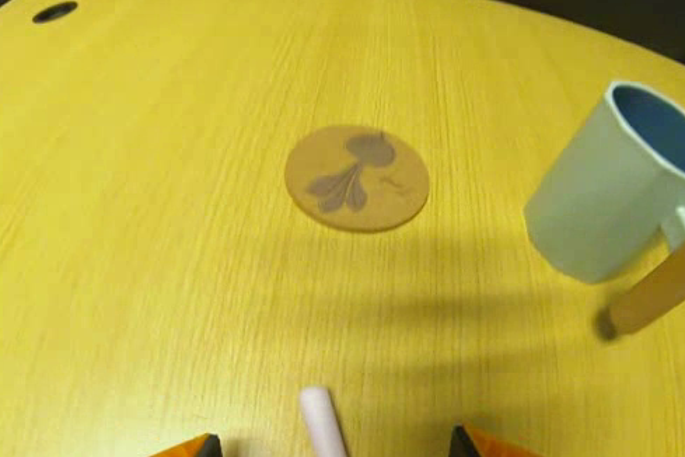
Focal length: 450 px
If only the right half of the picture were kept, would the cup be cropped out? No.
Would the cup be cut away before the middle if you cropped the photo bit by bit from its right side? Yes.
